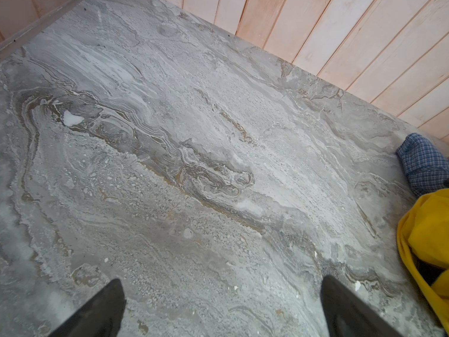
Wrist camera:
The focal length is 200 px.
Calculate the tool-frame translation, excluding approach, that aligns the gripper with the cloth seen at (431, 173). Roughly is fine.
343 mm right and 56 mm down.
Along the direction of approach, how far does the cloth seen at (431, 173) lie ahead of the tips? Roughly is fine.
223 mm.
